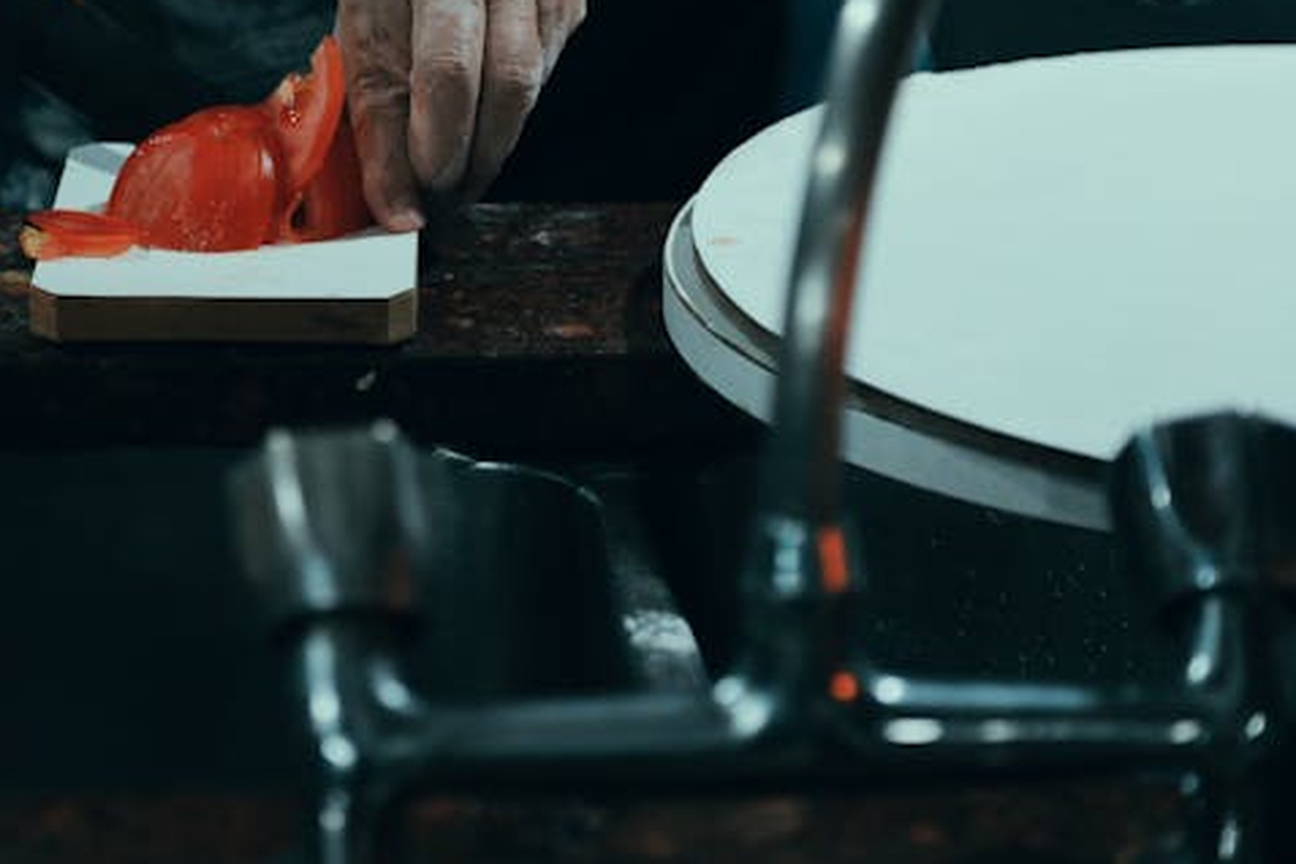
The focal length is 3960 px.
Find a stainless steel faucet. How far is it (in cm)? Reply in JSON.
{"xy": [895, 42], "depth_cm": 110.4}
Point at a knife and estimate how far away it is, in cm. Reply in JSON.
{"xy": [33, 23], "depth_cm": 197.9}
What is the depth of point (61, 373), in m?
1.543
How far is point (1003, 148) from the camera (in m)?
1.671
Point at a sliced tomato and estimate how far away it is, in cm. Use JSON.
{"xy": [202, 180], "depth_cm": 160.3}
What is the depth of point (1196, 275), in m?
1.535
